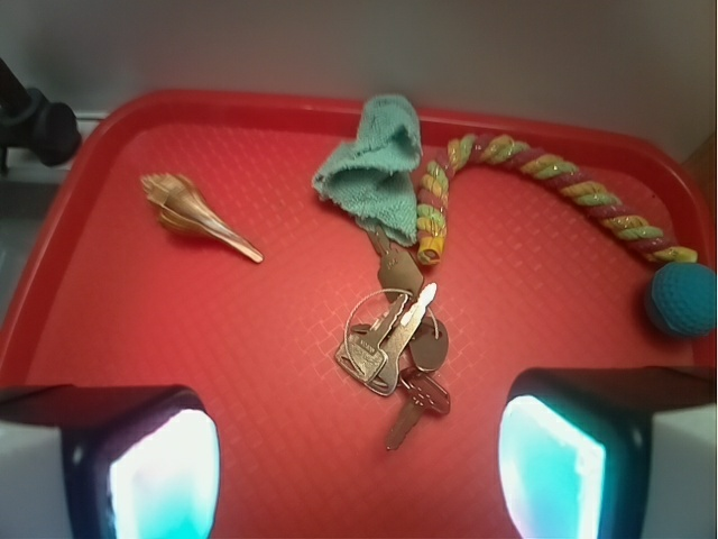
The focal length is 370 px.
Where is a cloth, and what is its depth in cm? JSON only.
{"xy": [376, 168], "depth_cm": 20.7}
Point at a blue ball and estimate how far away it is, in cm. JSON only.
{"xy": [681, 297], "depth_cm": 17.2}
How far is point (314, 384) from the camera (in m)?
0.191
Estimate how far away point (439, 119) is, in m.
0.227
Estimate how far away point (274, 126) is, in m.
0.248
